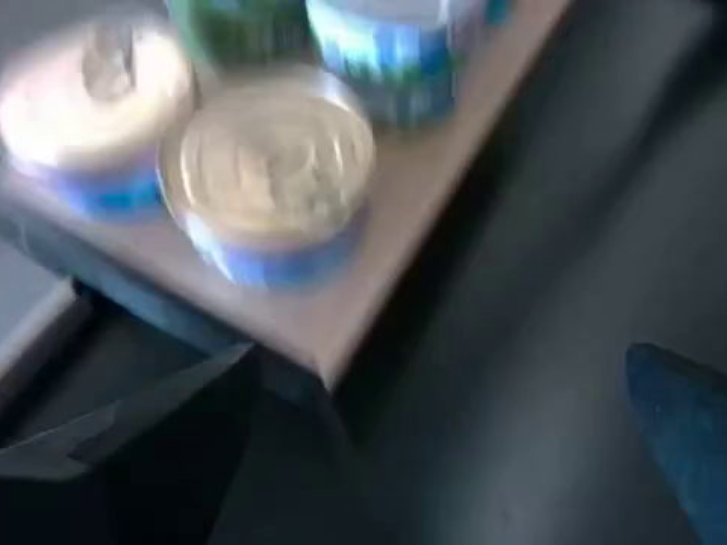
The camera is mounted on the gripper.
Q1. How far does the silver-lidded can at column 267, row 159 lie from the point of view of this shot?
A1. 21.1 centimeters

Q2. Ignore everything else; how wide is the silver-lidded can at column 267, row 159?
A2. 9.3 centimeters

